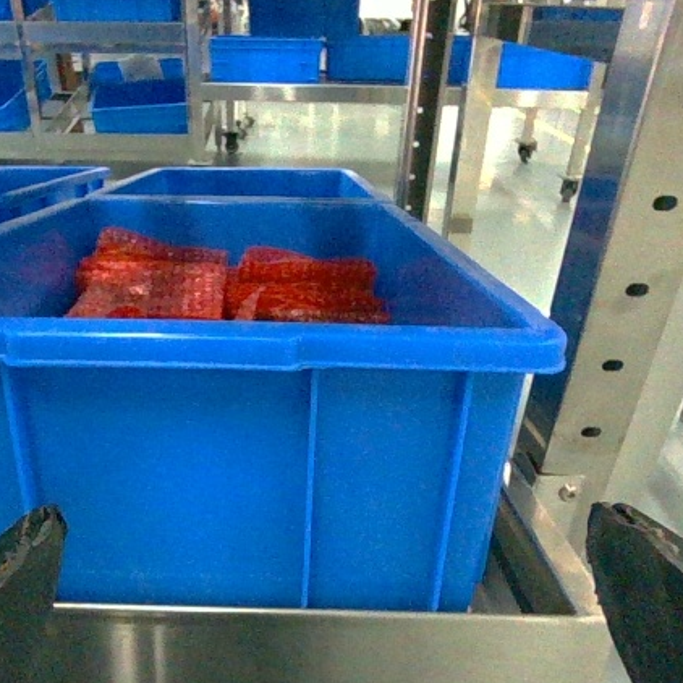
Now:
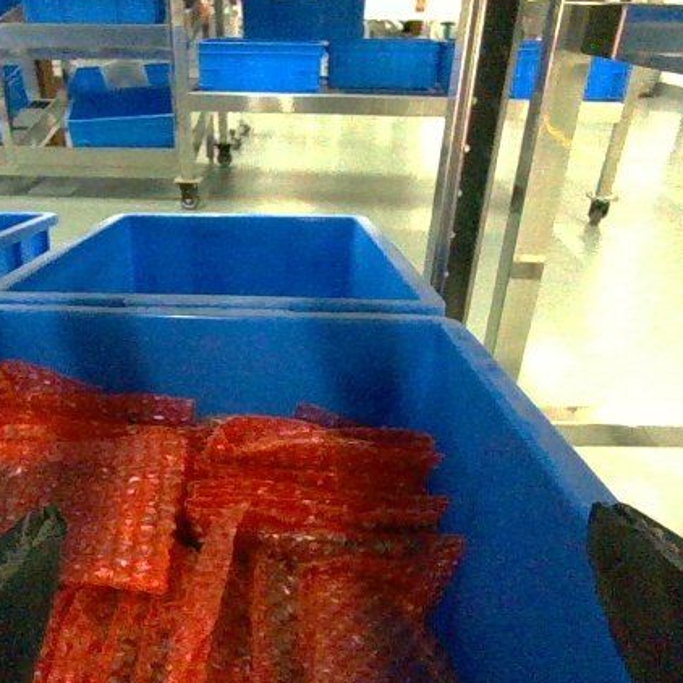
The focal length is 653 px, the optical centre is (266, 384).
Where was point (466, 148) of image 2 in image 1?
[417, 107]
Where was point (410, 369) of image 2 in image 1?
[366, 238]
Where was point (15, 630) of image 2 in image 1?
on the gripper
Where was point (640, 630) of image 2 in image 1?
on the gripper
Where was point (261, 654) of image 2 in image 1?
hidden
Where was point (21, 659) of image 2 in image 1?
on the gripper
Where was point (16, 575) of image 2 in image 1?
on the gripper
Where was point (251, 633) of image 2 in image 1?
hidden
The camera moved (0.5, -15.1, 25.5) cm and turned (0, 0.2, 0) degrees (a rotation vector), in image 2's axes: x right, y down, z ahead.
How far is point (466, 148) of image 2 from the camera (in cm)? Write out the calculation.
In image 1: (417, 107)
Lens distortion: small
Corrected for the turn = (417, 107) rotated by (0, -0.2, 0) degrees = (415, 107)
Disparity in x = 415 - 466 = -51 px
Pixels from centre = 415 - 266 = 149 px
Depth = (focal length * move right - pixels from centre * move ahead) / disparity = (653 * 0.5 - 149 * 25.5) / (-51) = (326.5 - 3799.5) / (-51) = -3473 / (-51) = 68.1 cm
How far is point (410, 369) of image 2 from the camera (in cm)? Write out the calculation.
In image 1: (366, 238)
Lens distortion: small
Corrected for the turn = (366, 238) rotated by (0, -0.2, 0) degrees = (364, 238)
Disparity in y = 238 - 369 = -131 px
Pixels from centre = 238 - 384 = -146 px
Depth = (focal length * move down - pixels from centre * move ahead) / disparity = (653 * (-15.1) - (-146) * 25.5) / (-131) = (-9860.3 - (-3723)) / (-131) = -6137.3 / (-131) = 46.8 cm
